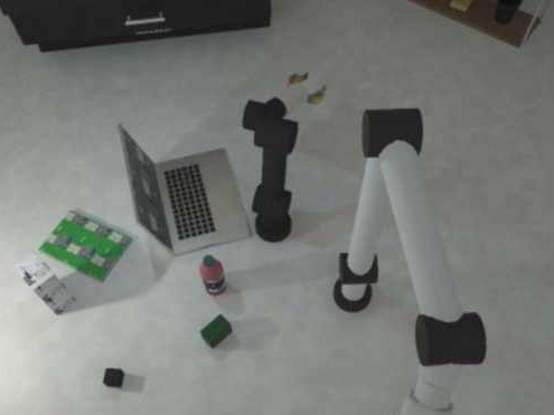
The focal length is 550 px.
Input: Is the block located at (113,377) more remote from the camera than the spot at (225,235)? Reply YES or NO.
Output: NO
Input: Is the box located at (45,283) more remote from the camera than the spot at (385,159)? Reply YES or NO.
Output: YES
Input: Is the spot at (93,54) more remote from the camera than the book located at (86,245)? Reply YES or NO.
Output: YES
